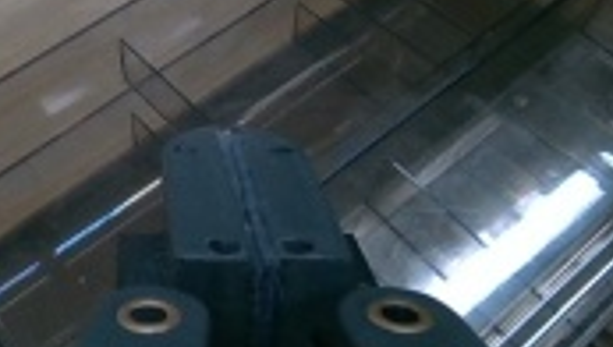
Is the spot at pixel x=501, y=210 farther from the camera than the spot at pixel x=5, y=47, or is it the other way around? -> the spot at pixel x=501, y=210
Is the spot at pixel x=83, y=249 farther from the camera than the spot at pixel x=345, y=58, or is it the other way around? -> the spot at pixel x=345, y=58
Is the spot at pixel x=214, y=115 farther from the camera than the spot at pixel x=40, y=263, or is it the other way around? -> the spot at pixel x=214, y=115
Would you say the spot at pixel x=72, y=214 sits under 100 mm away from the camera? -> no
